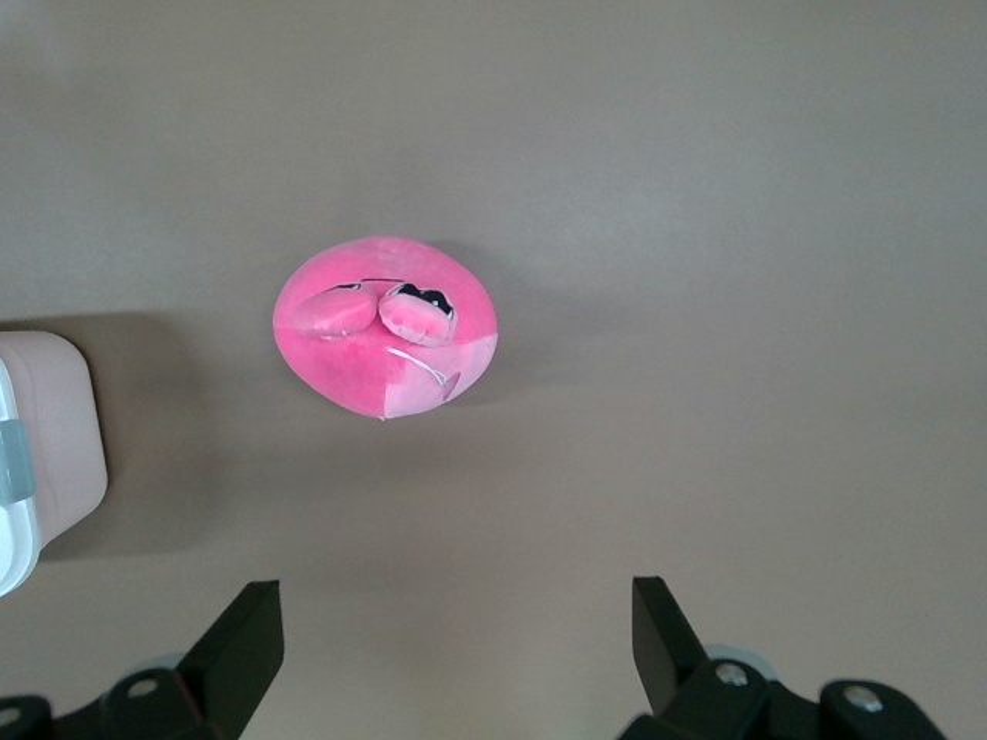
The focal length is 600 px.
1. Width of the toy at pixel (386, 324) greater than 30 cm?
No
2. Camera-to-toy at pixel (386, 324) range?
42 cm
